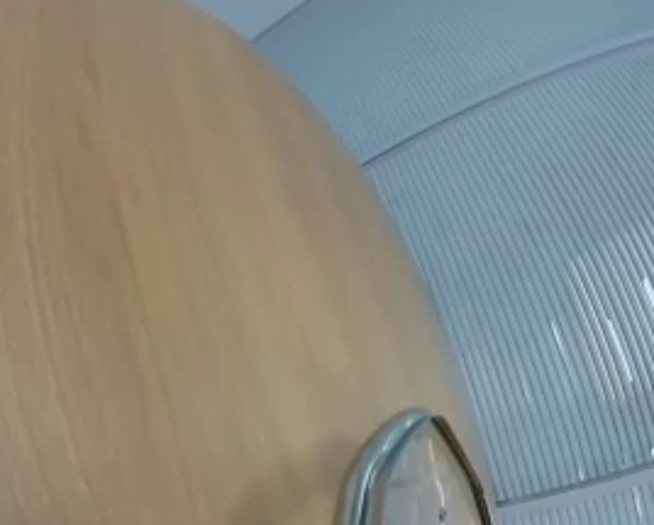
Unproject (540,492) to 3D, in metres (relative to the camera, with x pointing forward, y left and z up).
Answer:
(0.651, -0.499, -0.490)

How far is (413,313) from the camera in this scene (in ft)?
1.92

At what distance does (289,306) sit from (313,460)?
0.11 m

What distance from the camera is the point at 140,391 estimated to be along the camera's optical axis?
0.13m

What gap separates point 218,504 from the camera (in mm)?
127

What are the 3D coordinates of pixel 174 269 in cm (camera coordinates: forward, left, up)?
(18.2, 7.6, -0.1)

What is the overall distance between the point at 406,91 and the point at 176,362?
1275 mm

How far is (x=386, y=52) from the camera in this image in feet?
4.38

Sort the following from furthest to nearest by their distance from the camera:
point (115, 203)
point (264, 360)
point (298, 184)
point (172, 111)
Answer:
1. point (298, 184)
2. point (172, 111)
3. point (264, 360)
4. point (115, 203)

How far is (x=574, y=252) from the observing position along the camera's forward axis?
2.670 ft

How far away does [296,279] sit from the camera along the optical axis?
294 millimetres

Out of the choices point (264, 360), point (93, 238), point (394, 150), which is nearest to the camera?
point (93, 238)

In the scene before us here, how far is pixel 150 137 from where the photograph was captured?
0.22 metres

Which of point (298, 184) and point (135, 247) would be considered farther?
point (298, 184)

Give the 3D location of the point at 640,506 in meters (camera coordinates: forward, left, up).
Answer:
(0.531, -0.703, -0.473)

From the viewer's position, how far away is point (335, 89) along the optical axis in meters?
1.39

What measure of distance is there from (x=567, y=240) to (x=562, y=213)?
0.07 m

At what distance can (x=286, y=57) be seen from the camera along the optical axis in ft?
5.32

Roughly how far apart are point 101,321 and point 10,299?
0.114 ft

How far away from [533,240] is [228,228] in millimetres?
851

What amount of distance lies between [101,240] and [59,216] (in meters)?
0.02

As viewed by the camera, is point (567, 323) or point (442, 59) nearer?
point (567, 323)

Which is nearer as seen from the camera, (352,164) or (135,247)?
(135,247)
